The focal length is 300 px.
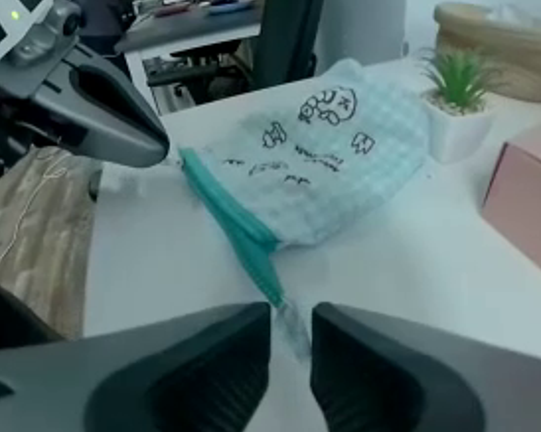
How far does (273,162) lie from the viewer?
8.87 inches

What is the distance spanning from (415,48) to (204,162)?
0.505 metres

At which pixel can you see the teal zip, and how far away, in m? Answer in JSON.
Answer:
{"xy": [231, 223], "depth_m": 0.190}

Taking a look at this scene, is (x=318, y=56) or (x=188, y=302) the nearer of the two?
(x=188, y=302)

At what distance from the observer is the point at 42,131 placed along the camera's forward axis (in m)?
0.173

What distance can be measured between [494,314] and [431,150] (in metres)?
0.138

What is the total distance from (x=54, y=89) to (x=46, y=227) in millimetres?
1518

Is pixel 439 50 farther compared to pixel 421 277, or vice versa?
pixel 439 50

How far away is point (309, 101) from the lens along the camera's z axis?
210mm

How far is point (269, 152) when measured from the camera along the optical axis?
234 millimetres

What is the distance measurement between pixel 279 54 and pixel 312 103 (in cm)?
41.2

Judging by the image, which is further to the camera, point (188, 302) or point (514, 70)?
point (514, 70)

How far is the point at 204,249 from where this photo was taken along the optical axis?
0.192 metres

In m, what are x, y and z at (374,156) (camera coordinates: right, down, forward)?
(0.076, -0.042, 0.206)

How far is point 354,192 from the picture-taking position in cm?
19.3

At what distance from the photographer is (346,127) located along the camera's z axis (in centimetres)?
20.5

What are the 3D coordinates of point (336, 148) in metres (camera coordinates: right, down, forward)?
(0.050, -0.050, 0.217)

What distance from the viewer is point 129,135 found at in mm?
199
